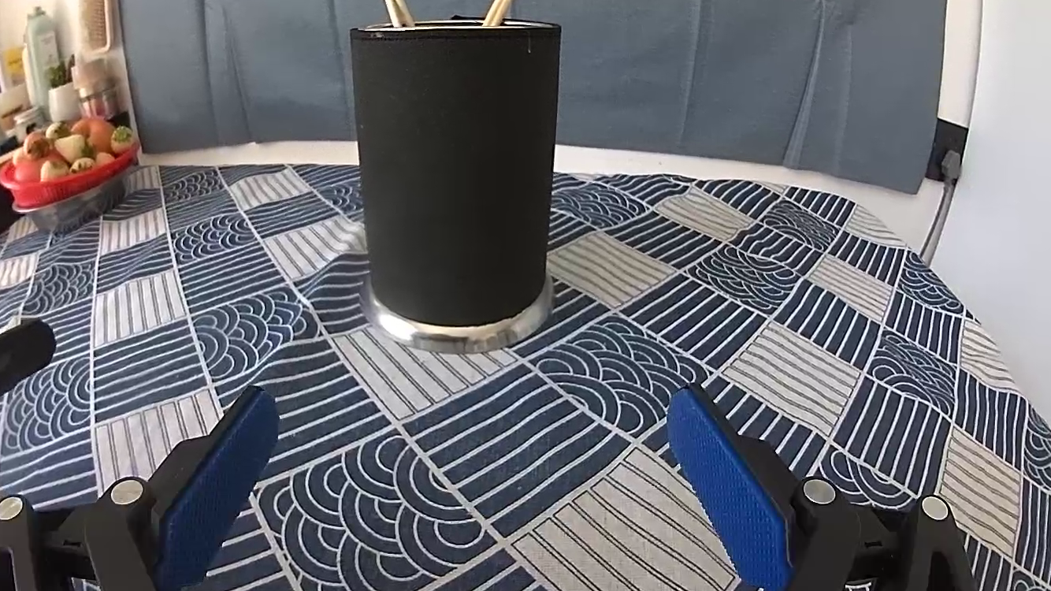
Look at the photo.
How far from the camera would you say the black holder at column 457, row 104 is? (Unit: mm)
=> 197 millimeters
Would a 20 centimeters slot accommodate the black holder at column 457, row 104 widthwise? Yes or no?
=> yes
